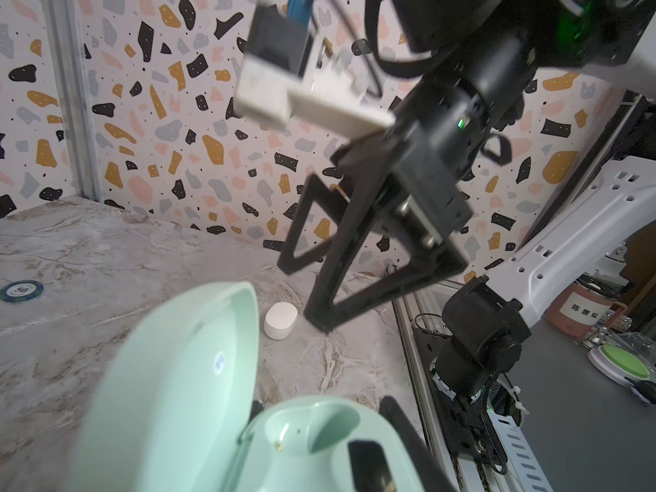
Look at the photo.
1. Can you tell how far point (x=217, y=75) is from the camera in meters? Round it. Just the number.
0.55
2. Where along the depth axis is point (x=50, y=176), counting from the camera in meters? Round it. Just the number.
0.55
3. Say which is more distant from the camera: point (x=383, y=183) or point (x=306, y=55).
point (x=306, y=55)
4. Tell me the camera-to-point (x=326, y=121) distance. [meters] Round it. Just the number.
0.16
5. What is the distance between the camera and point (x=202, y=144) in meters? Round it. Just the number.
0.60
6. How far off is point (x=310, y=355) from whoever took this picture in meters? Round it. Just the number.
0.38
